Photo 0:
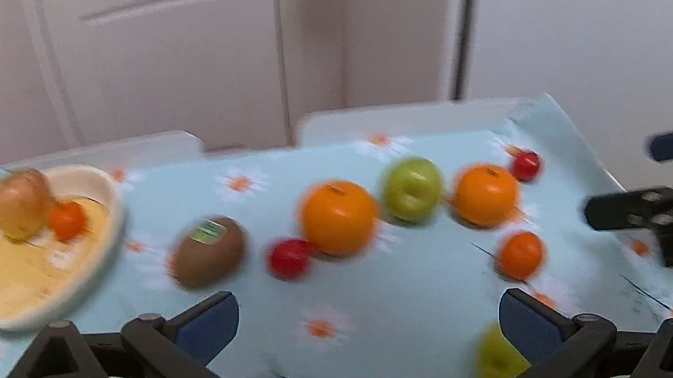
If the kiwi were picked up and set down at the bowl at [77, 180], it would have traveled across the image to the left.
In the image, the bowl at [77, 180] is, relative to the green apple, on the left.
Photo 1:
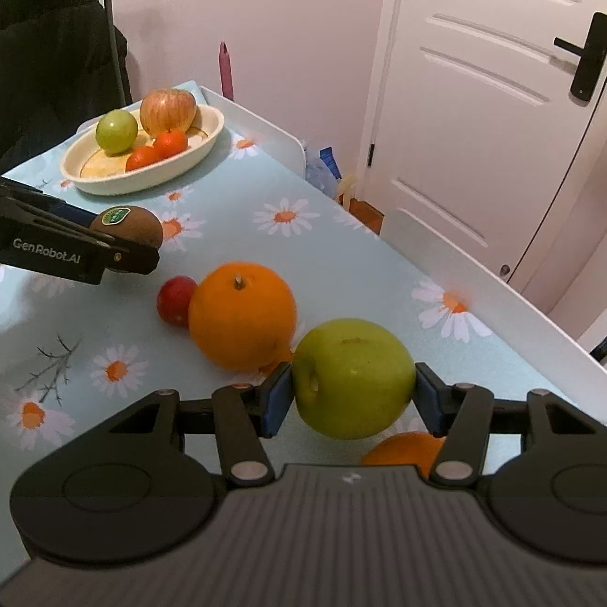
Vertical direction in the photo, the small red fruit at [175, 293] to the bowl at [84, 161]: up.
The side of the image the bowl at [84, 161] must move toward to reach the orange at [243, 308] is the right.
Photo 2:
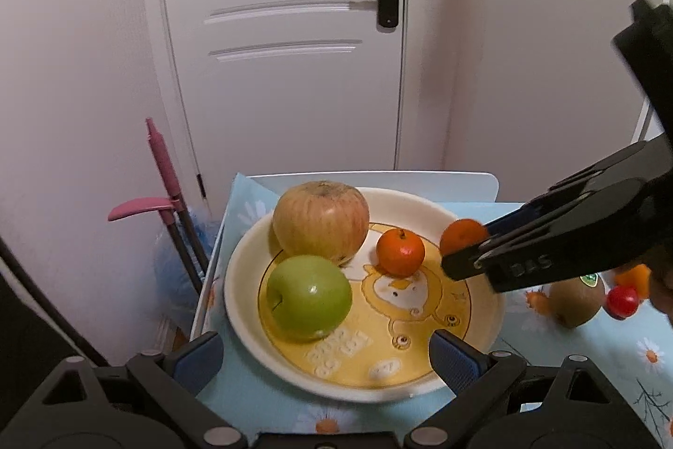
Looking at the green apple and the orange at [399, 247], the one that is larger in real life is the green apple.
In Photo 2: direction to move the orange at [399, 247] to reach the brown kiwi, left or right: right
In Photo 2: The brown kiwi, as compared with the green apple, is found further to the right in the image.
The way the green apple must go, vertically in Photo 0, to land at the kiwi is down.
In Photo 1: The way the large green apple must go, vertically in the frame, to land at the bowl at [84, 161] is up.
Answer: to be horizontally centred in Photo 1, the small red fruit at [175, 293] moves right.
